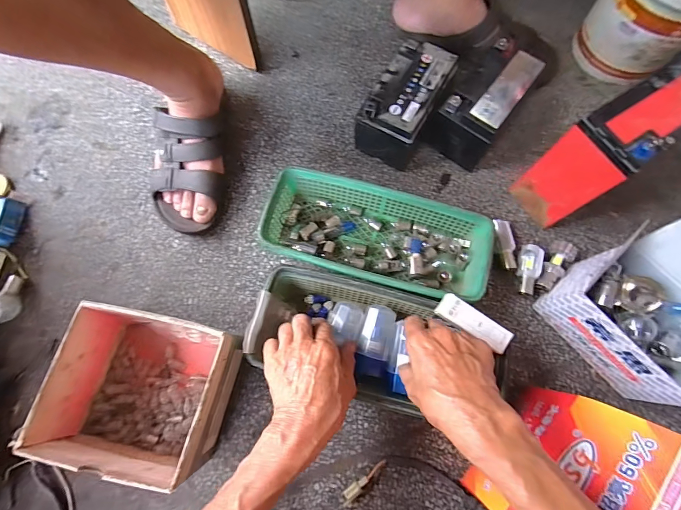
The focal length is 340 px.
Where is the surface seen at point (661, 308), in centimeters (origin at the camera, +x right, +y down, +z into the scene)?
(35.9, 6.0, 37.8)

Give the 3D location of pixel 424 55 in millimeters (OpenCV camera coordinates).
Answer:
(118, -282, 477)

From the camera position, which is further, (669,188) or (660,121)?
(669,188)

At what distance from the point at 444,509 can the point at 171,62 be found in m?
0.63

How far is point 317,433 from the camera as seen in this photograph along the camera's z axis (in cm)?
29.7

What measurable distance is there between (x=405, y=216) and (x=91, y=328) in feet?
1.34

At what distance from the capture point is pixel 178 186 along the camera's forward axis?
472mm

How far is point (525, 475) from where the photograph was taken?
0.23m

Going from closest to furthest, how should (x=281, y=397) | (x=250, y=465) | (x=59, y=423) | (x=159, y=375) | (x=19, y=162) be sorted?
(x=250, y=465) → (x=281, y=397) → (x=59, y=423) → (x=159, y=375) → (x=19, y=162)

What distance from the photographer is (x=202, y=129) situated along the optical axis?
46.3 cm

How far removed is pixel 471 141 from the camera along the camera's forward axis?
0.50 metres

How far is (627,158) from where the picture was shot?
348 mm

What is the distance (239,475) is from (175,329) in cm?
20.7

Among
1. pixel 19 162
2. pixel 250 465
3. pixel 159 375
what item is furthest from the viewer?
pixel 19 162

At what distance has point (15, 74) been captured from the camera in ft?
1.89

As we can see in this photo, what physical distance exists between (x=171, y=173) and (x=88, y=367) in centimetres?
26.2

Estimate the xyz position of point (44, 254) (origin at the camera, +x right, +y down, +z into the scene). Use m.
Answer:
(-0.423, 0.000, 0.484)

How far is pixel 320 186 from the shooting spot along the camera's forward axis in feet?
1.58

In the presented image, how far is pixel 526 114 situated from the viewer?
0.57 metres

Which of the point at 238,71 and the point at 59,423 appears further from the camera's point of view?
the point at 238,71

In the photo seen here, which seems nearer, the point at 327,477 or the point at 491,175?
the point at 327,477

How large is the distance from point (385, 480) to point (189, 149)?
50.1 centimetres

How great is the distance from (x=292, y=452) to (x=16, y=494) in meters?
0.38
